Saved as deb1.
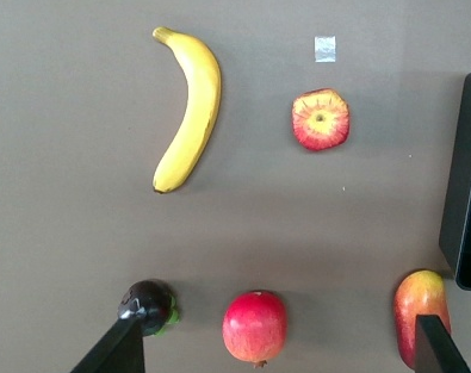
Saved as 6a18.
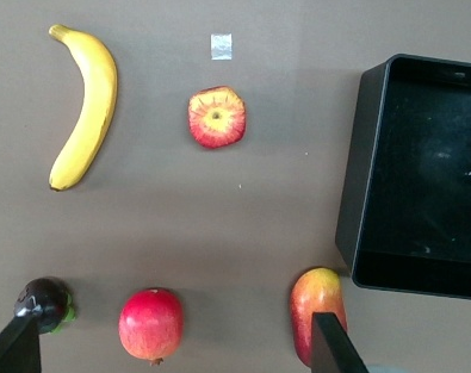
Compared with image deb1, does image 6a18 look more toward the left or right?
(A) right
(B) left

(A) right

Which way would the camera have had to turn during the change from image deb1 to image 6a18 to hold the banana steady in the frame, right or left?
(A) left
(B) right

(A) left

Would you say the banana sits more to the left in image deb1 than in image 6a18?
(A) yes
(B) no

(B) no

